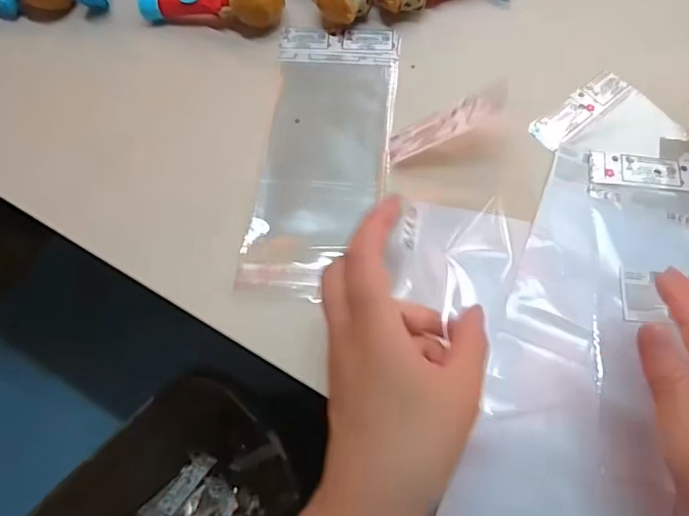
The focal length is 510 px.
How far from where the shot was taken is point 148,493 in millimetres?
1005

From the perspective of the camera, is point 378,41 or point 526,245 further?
point 378,41

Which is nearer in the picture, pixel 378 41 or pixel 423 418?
pixel 423 418

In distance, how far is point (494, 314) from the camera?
0.342 m

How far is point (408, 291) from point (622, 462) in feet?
0.541

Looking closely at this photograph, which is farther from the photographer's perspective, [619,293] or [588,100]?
[588,100]

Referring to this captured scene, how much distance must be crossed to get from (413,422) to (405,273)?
9.2 centimetres

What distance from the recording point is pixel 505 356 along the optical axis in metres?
0.335

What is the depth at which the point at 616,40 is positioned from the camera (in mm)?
472

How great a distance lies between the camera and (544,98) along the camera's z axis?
491 mm

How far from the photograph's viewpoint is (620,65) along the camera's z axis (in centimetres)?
47.0

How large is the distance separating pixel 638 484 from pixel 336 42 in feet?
1.313

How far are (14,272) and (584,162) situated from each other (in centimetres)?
112.5

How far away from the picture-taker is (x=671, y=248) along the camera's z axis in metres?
0.341

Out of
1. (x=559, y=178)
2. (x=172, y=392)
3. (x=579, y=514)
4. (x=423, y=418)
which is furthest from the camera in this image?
(x=172, y=392)

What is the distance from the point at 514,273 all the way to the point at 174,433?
0.852 metres

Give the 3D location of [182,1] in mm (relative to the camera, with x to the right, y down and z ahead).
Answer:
(-138, -223, 446)

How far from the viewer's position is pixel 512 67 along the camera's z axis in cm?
49.0

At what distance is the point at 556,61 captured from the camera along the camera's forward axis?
48.2 cm

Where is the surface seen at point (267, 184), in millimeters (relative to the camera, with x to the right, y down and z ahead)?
(-110, -112, 779)

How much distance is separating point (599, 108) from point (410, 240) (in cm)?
22.1

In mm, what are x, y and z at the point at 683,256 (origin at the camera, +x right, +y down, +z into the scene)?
(241, -1, 336)

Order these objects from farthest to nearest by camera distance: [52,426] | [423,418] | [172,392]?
[52,426], [172,392], [423,418]
